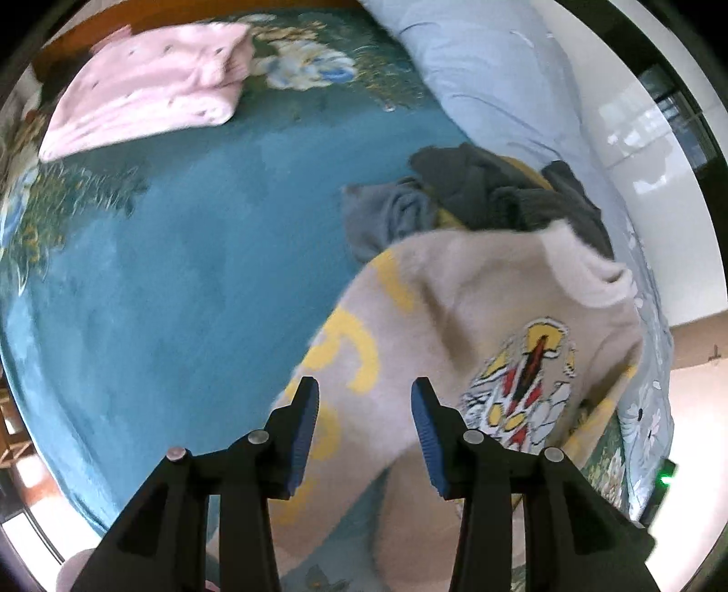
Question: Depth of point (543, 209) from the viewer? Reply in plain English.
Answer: The distance between the lens and point (543, 209) is 25.2 cm.

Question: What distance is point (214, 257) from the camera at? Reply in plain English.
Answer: Point (214, 257) has a depth from the camera of 21.5 cm.

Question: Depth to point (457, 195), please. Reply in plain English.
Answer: The distance between the lens and point (457, 195) is 24.5 cm.

